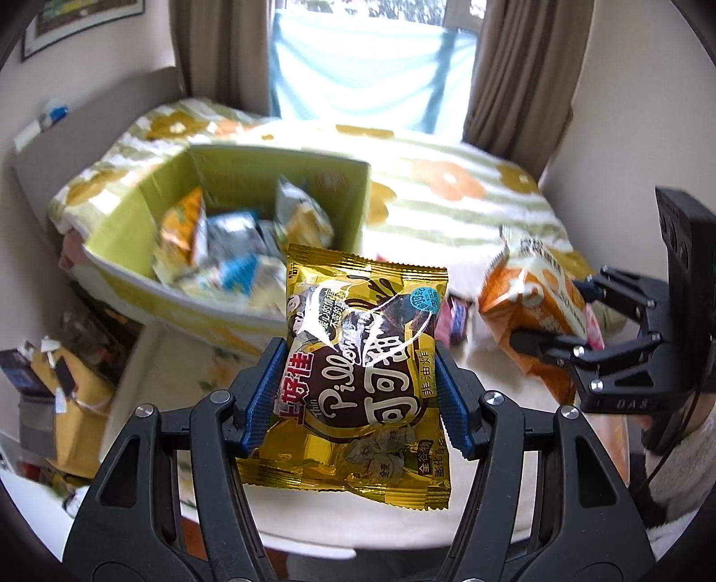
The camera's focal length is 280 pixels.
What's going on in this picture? Black gripper jaws hold a gold snack bag over a table, while another gripper on the right holds an orange bag and an open green box of packets sits near a bed.
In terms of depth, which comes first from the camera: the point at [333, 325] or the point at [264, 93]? point at [333, 325]
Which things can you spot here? Snack bags, grippers, green box, table, bed, curtains, window
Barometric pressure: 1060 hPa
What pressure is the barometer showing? 1060 hPa
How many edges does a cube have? 12 edges
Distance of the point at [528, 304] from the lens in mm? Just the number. 129
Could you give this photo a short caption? A gripper holds up a shiny gold snack packet in a bedroom.
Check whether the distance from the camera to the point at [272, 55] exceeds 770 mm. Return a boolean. true
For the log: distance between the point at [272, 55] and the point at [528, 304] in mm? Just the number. 1641
